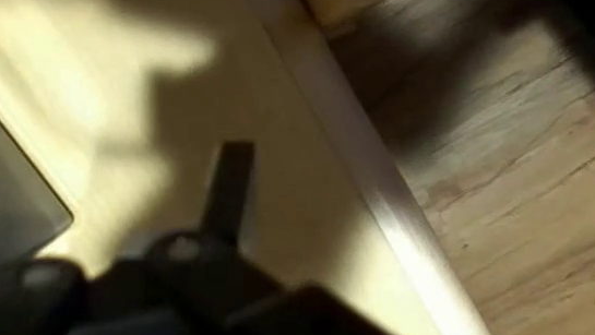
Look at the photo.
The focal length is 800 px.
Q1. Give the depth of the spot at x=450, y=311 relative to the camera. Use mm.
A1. 494 mm

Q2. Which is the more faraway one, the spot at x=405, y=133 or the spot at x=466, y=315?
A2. the spot at x=405, y=133

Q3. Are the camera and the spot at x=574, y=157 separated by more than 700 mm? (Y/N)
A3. Y

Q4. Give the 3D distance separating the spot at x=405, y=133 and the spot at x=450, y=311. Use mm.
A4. 732 mm

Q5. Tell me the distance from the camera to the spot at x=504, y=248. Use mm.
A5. 1224 mm

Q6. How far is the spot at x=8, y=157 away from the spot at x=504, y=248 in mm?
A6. 911 mm

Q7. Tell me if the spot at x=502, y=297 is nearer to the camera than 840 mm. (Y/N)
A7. N

